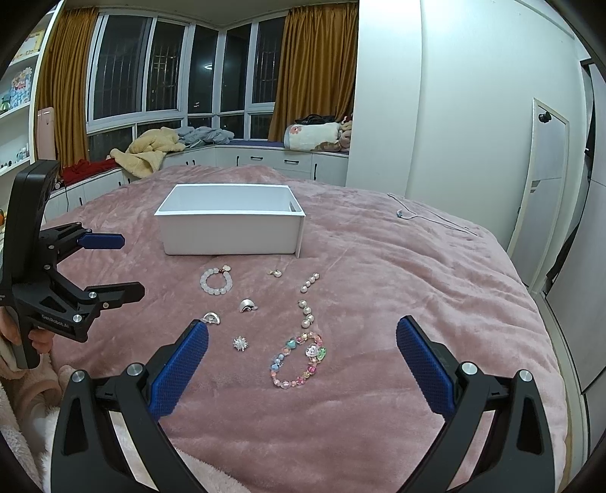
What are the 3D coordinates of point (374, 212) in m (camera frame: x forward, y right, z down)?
(0.667, 0.214, -0.118)

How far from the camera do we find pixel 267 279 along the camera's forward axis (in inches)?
16.05

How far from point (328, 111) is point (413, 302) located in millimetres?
2190

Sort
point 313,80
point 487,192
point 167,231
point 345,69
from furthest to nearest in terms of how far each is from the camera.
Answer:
point 313,80
point 345,69
point 487,192
point 167,231

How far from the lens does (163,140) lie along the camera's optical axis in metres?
1.520

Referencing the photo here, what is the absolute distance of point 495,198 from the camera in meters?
1.062

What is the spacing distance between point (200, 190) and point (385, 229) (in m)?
0.483

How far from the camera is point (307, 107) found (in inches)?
79.26

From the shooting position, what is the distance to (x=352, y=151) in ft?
4.267

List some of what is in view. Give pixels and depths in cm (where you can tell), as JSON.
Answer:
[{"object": "pink blanket", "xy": [398, 303], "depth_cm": 35.3}, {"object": "empty white box", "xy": [231, 224], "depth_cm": 41.8}, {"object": "spiky silver earring", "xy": [240, 343], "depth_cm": 28.9}, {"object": "thin chain necklace", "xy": [428, 216]}]

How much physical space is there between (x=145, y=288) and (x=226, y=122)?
2.943 meters

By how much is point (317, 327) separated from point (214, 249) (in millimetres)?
261

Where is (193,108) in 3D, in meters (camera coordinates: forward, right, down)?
(2.242, -1.346, -1.767)

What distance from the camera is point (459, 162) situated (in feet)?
3.553

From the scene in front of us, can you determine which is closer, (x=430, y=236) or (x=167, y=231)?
(x=167, y=231)

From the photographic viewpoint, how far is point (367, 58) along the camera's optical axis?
97.2cm

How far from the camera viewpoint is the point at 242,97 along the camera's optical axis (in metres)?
2.378

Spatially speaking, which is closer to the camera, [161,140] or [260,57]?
[161,140]
